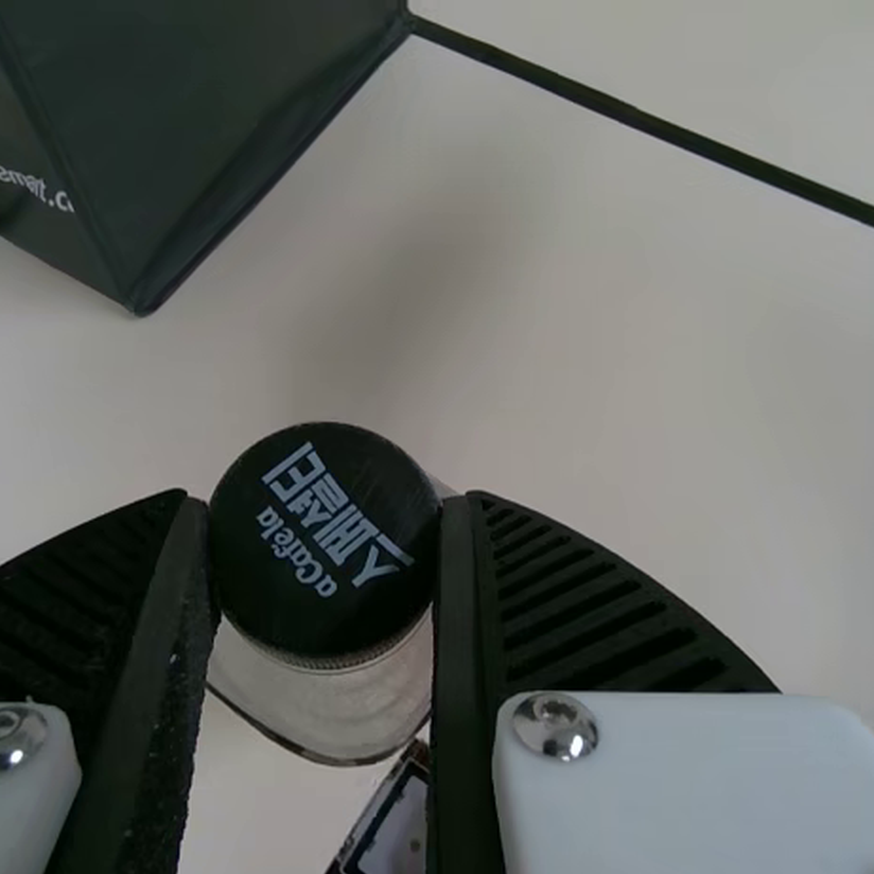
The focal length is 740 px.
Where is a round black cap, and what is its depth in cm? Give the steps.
Location: (324, 515)
Edges: (324, 424), (324, 659)
Size in the image = 659 - 424 = 235 px
Actual size ~ 3.9 cm
Distance = focal length * actual size / size in the image = 740 * 3.9 / 235 = 12.3 cm
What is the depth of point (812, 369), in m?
0.390
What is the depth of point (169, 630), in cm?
9.2
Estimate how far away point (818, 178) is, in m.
0.444
